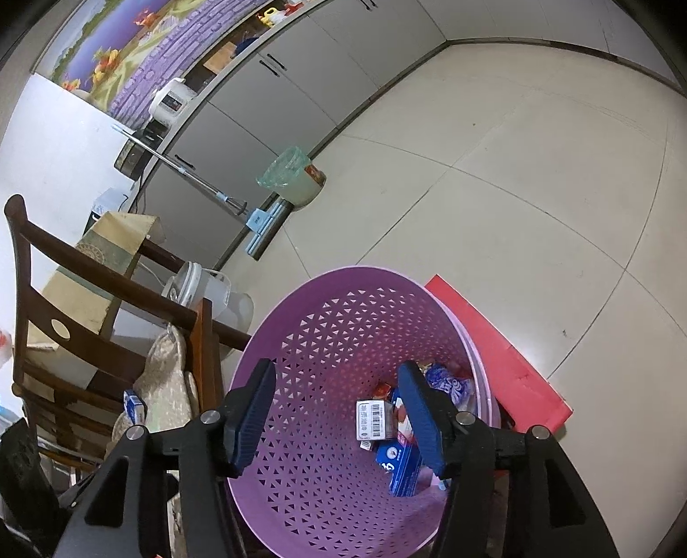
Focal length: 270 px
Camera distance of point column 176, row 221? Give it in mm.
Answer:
The depth is 1330 millimeters.
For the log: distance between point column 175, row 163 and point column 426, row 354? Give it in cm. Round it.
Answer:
My estimate is 146 centimeters.
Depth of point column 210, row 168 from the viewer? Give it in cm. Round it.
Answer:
Its depth is about 127 centimeters.
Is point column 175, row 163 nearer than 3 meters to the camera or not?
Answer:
Yep
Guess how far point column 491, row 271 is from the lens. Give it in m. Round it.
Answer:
That's 0.56 meters.
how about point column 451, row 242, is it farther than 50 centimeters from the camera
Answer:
Yep
